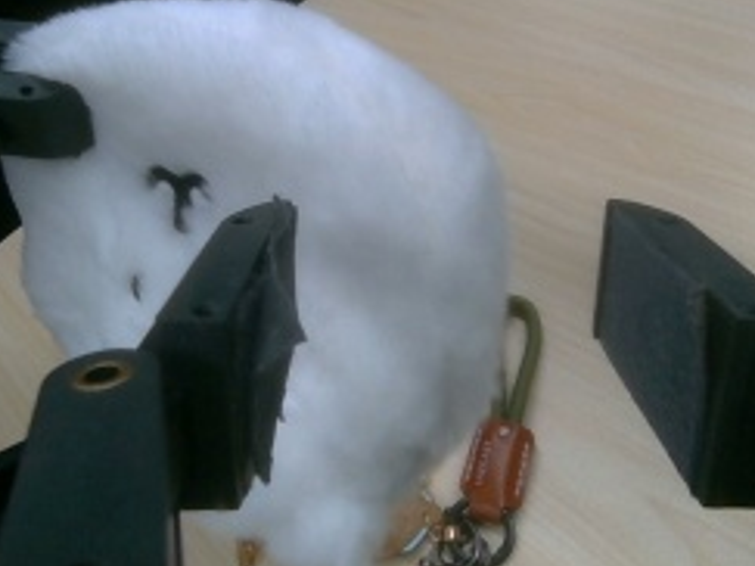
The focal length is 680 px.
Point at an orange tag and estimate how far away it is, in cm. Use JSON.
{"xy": [495, 471], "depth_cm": 26.8}
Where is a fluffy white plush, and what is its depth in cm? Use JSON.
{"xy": [240, 94], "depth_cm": 14.4}
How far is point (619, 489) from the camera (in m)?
0.262
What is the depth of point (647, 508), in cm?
25.5
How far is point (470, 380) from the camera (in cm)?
12.1
